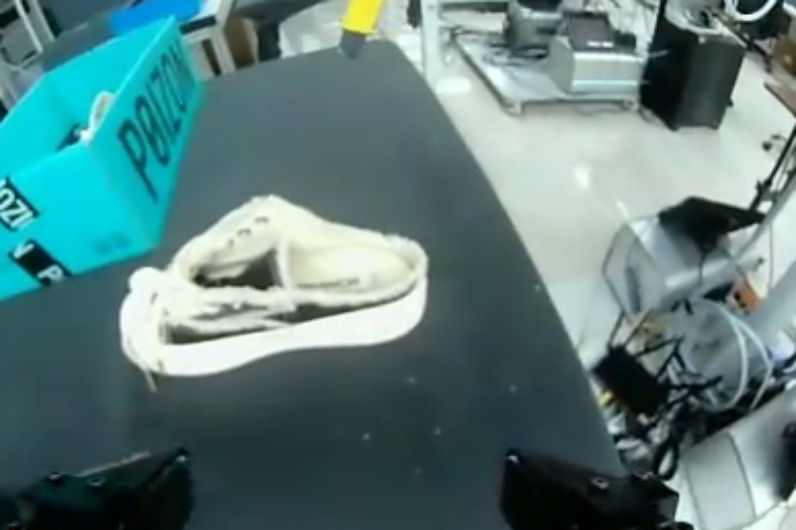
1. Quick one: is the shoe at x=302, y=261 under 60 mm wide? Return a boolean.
false
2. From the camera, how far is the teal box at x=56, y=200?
36.7 cm
